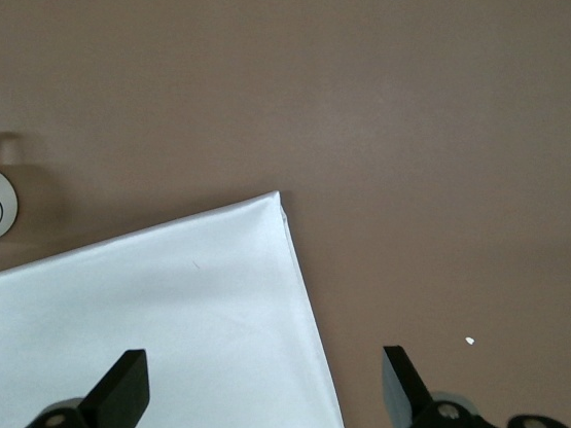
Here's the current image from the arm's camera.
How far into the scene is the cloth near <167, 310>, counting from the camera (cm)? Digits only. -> 46.2
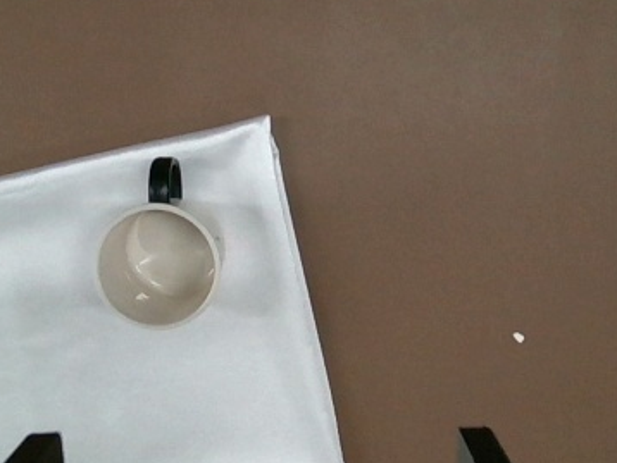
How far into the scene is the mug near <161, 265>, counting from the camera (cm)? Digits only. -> 57.7
